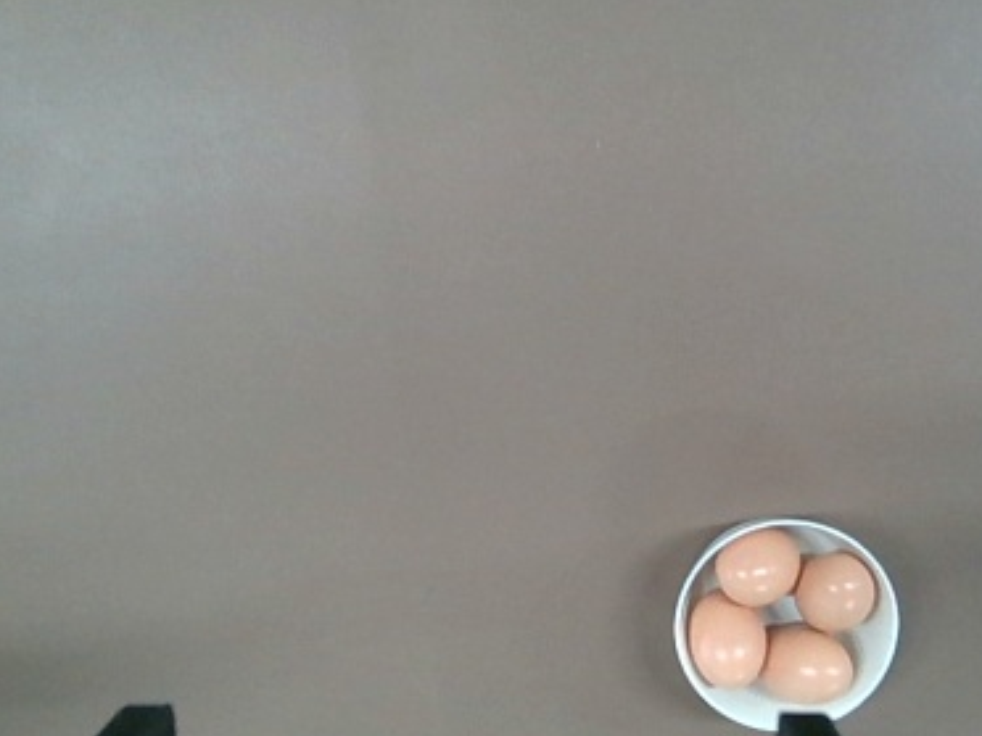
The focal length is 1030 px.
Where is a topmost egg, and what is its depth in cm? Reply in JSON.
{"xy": [761, 563], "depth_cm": 53.8}
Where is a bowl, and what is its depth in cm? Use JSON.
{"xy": [872, 642], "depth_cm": 55.4}
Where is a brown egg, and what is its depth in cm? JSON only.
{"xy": [724, 634], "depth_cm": 54.6}
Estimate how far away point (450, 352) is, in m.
0.577
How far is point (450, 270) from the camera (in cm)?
57.0
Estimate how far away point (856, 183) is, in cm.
55.7
